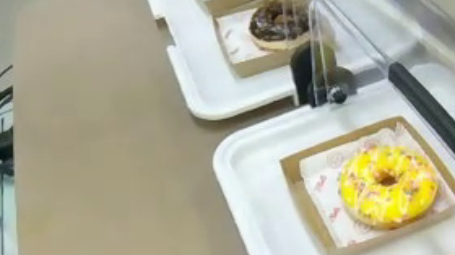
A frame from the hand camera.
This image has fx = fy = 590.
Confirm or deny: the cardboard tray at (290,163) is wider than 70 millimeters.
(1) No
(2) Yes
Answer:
(2) Yes
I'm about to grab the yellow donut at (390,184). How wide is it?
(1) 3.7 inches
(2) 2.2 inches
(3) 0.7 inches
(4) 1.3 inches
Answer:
(1) 3.7 inches
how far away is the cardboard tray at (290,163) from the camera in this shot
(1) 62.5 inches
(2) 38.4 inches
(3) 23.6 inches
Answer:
(3) 23.6 inches
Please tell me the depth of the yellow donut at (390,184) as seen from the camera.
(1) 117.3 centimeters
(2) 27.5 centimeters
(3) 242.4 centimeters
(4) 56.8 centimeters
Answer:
(4) 56.8 centimeters
